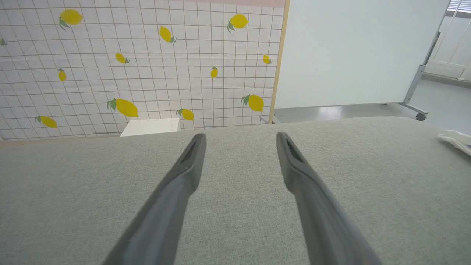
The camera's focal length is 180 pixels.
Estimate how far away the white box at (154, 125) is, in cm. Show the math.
True size ≈ 23.1 cm
Endpoints: (124, 128), (178, 123)
Apparent size = √((178 - 124)² + (128 - 123)²) = 54 px
Depth = focal length × true size / apparent size = 180 × 23.1 / 54 = 77.0 cm
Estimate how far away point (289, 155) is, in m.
0.095
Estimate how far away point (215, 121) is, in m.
0.932
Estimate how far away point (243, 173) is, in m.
0.267
